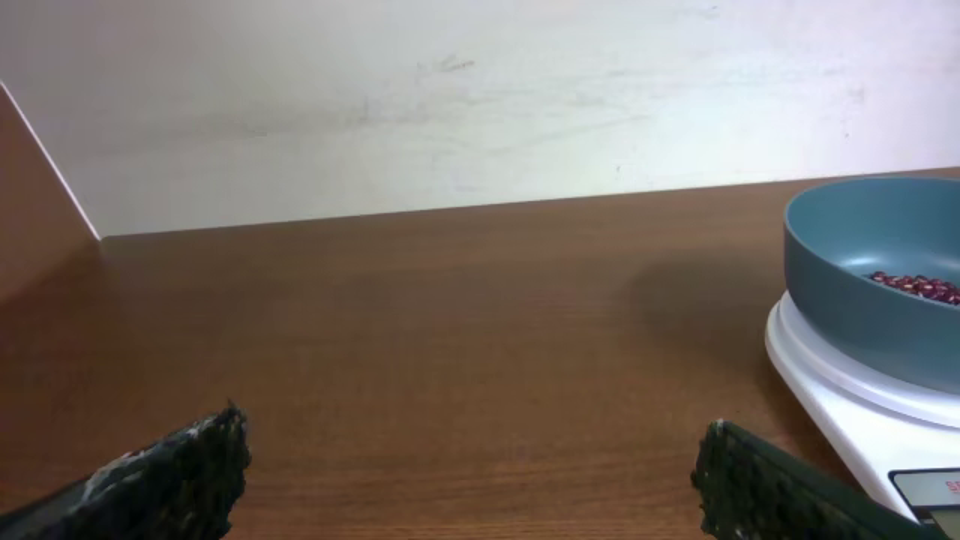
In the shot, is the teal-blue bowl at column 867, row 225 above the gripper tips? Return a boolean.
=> True
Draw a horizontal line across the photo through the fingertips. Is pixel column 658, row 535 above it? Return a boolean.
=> False
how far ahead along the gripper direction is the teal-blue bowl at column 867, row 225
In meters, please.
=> 0.248 meters
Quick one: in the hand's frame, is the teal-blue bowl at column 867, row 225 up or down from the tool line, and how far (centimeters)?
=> Down by 4.8 centimeters
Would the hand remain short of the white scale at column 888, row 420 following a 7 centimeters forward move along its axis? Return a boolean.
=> True
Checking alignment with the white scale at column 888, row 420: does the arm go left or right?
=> Right
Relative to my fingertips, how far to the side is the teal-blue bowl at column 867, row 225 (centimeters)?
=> Right by 27.1 centimeters
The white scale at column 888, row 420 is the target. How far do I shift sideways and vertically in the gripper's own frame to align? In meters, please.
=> Right by 0.219 meters; down by 0.113 meters
